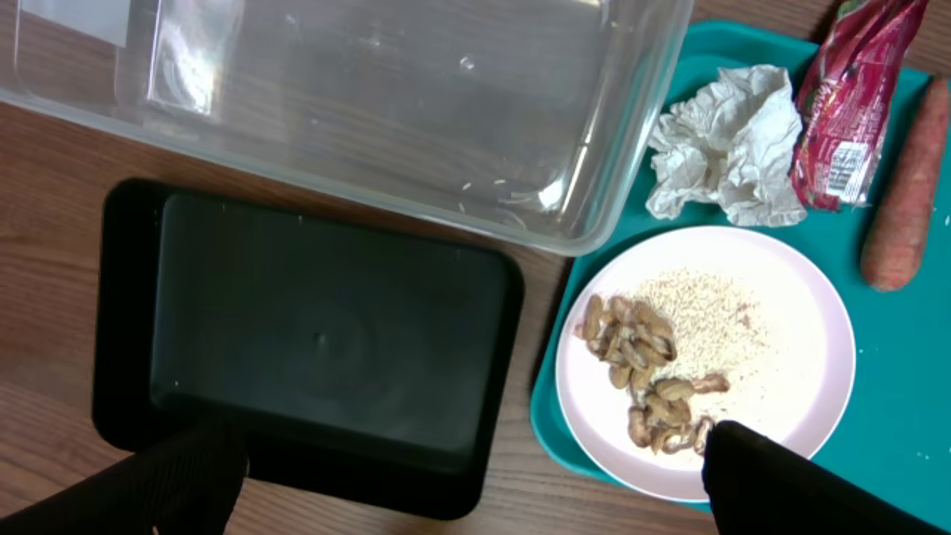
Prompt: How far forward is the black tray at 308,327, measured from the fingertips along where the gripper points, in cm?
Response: 22.1 cm

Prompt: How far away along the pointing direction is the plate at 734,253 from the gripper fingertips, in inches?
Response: 8.1 in

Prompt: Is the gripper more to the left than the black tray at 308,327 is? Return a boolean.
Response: False

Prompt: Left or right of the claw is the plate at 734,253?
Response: Right

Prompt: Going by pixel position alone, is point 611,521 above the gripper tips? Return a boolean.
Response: False

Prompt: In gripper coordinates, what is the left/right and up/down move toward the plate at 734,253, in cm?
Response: 16.3 cm to the right and 5.2 cm down

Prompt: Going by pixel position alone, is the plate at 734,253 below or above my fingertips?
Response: Above

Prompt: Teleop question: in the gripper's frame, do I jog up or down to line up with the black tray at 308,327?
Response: Down

